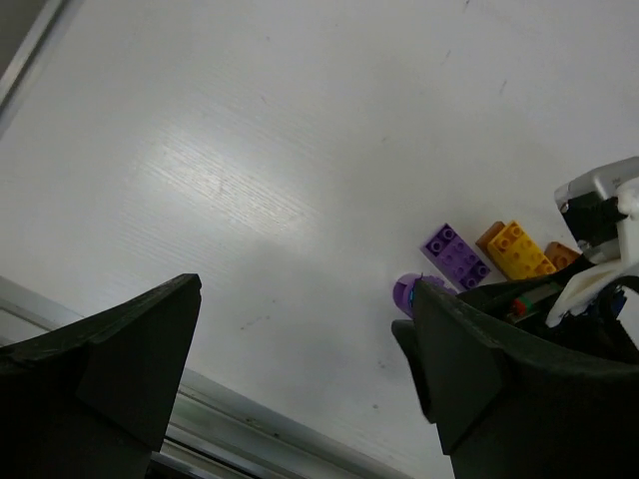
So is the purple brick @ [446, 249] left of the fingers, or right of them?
From the hand's current position, the purple brick @ [446, 249] is to the right.
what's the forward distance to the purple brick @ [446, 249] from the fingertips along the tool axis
Measured along the approach axis, the fingertips are short of the purple brick @ [446, 249] by 14.0 centimetres.
